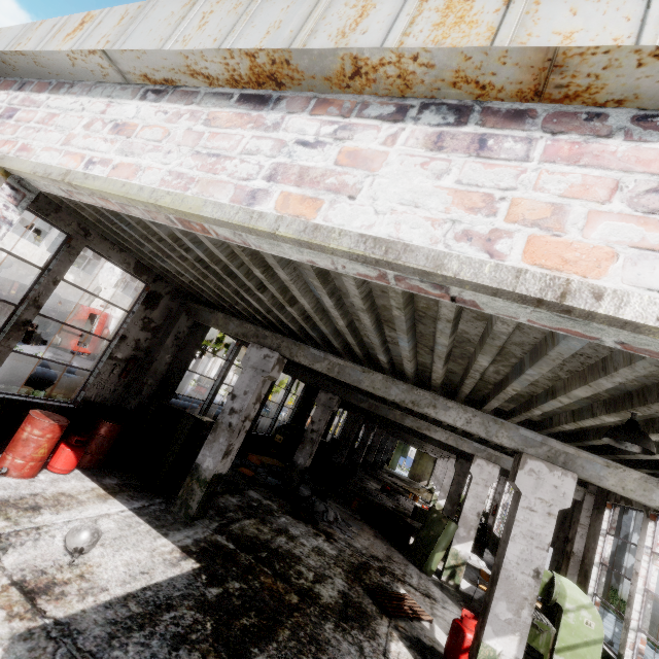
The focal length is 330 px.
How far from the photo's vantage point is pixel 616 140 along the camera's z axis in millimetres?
1437

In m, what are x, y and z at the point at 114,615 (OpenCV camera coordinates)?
(-2.55, 3.40, 3.92)

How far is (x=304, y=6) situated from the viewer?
2.00m

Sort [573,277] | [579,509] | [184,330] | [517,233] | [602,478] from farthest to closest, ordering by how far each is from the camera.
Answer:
1. [579,509]
2. [184,330]
3. [602,478]
4. [517,233]
5. [573,277]

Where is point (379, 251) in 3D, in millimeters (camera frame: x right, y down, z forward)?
(232, -361, 1530)

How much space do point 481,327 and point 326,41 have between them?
293 cm

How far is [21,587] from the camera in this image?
3730 mm

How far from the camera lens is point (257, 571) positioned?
6172 millimetres

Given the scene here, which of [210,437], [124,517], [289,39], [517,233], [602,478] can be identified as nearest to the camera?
[517,233]

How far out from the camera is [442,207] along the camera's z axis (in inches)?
60.7

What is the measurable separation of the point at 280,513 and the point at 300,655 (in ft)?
17.3

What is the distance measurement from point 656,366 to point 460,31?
8.97 feet

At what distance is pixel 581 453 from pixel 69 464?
30.7ft

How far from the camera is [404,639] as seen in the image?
6145mm

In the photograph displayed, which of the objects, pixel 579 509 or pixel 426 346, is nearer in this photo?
pixel 426 346

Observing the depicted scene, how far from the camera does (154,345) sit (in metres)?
8.66

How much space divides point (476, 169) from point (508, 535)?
6.18 metres

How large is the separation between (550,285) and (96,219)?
23.2ft

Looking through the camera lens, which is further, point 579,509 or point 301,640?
point 579,509

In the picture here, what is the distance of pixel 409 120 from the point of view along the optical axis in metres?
1.79

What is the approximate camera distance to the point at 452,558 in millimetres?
10305

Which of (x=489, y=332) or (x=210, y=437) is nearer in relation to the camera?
(x=489, y=332)

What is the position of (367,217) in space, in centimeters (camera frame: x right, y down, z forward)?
(19, -55, 163)
